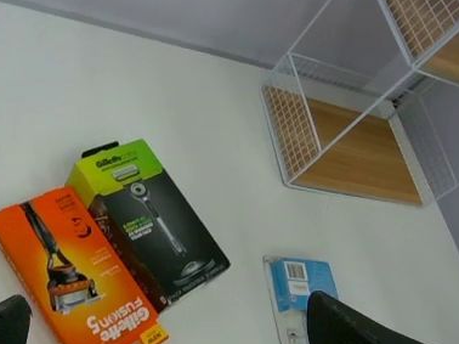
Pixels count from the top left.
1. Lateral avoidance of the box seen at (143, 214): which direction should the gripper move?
right
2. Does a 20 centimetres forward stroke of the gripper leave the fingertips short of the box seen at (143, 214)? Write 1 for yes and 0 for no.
1
